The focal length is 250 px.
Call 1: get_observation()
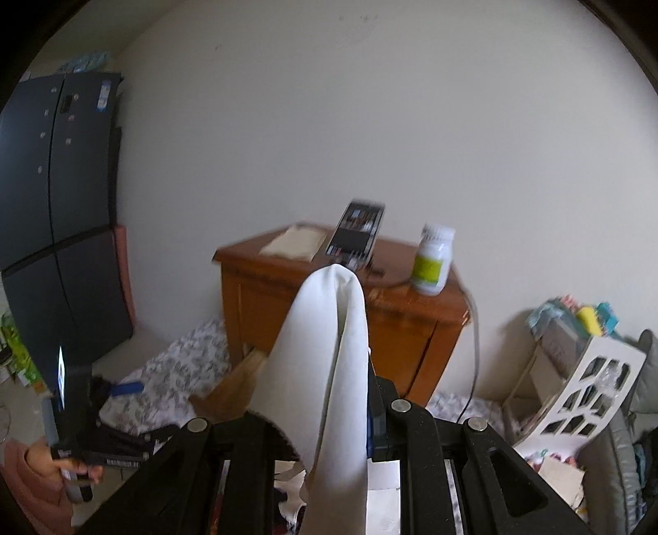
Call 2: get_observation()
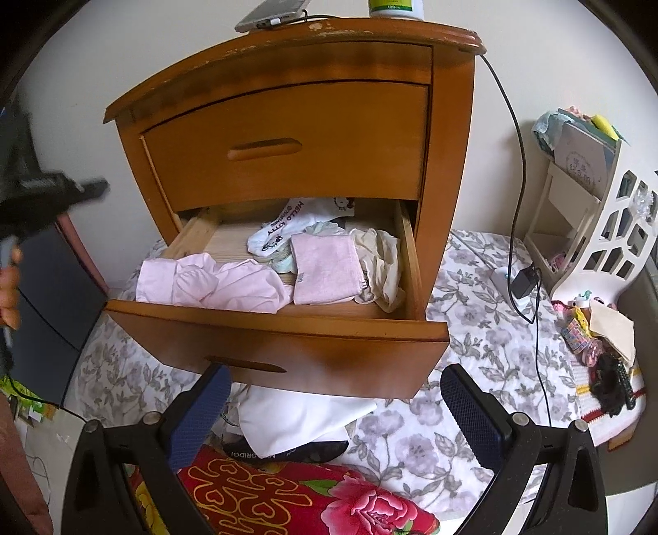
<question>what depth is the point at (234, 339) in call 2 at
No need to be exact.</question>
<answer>21 centimetres.</answer>
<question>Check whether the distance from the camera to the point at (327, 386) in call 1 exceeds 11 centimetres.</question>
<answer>No.</answer>
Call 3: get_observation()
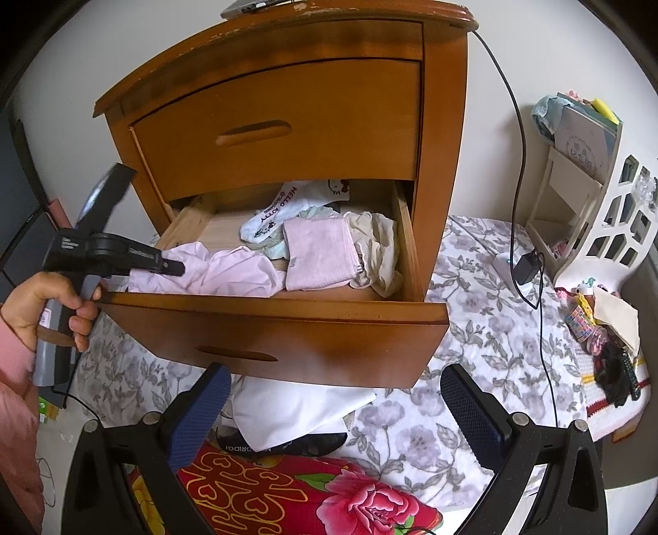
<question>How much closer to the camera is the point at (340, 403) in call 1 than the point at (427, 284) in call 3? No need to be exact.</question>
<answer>32 centimetres.</answer>
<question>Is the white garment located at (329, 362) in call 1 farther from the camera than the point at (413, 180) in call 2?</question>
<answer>No.</answer>
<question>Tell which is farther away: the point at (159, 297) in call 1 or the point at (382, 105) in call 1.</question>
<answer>The point at (159, 297) in call 1.</answer>
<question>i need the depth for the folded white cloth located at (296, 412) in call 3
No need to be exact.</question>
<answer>30 centimetres.</answer>
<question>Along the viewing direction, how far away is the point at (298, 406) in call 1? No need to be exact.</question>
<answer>7 centimetres.</answer>
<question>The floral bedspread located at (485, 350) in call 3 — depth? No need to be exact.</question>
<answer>40 centimetres.</answer>
